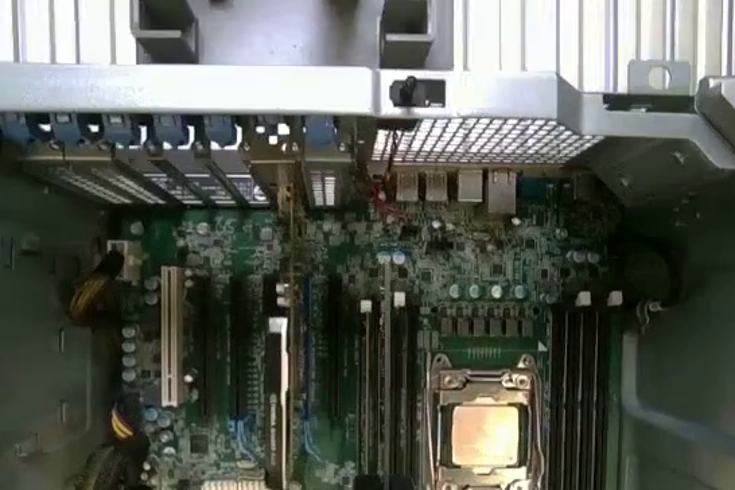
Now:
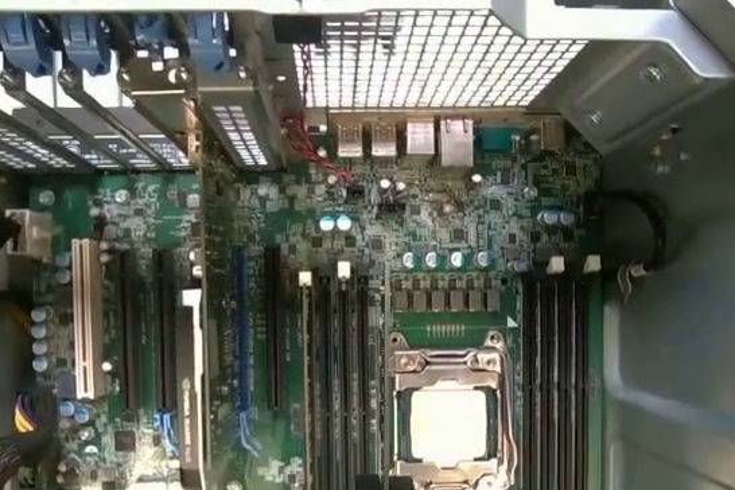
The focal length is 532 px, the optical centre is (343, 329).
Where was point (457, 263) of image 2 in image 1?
[496, 294]
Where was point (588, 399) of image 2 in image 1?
[608, 416]
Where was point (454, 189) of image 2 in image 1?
[494, 229]
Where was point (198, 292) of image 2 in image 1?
[285, 321]
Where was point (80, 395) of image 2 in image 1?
[164, 403]
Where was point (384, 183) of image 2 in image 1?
[435, 224]
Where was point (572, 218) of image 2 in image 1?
[598, 258]
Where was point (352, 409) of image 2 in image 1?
[400, 420]
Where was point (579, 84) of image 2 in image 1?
[613, 154]
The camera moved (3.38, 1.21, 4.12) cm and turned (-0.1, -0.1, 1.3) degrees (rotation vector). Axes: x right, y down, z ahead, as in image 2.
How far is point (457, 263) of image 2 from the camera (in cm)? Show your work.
Match in image 1: (496, 294)
Lens distortion: small
With the camera's turn undone = (496, 294) rotated by (0.1, 0.1, -1.3) degrees = (496, 290)
Disparity in x = 496 − 457 = 39 px
Pixels from centre = 496 − 343 = 153 px
Depth = (focal length × move right − pixels from centre × move ahead) / disparity = (532 × 3.38 − 153 × 4.12) / 39 = (1798.16 − 630.36) / 39 = 1167.8 / 39 = 29.9 cm
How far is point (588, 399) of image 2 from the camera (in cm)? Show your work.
Match in image 1: (608, 416)
Lens distortion: small
With the camera's turn undone = (608, 416) rotated by (0.1, 0.1, -1.3) degrees = (611, 409)
Disparity in x = 611 − 588 = 23 px
Pixels from centre = 611 − 343 = 268 px
Depth = (focal length × move right − pixels from centre × move ahead) / disparity = (532 × 3.38 − 268 × 4.12) / 23 = (1798.16 − 1104.16) / 23 = 694 / 23 = 30.2 cm
